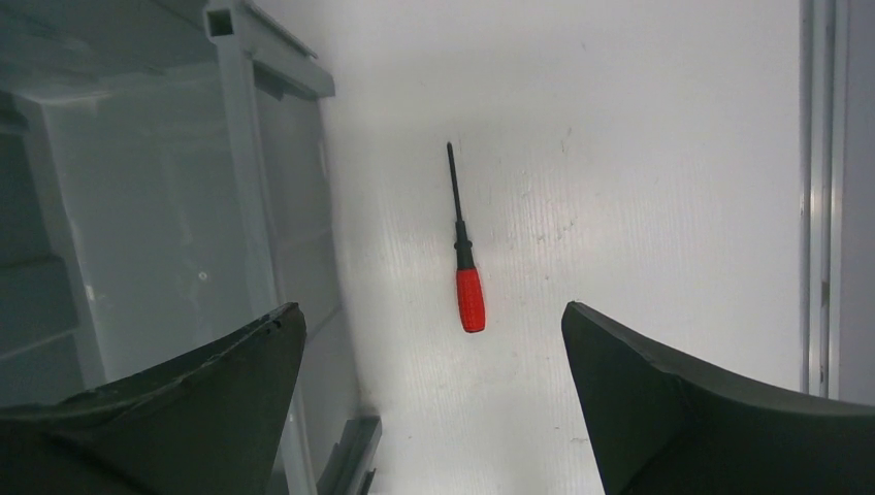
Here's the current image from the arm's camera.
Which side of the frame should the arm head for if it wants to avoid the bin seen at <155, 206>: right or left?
right
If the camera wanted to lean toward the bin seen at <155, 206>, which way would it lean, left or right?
left
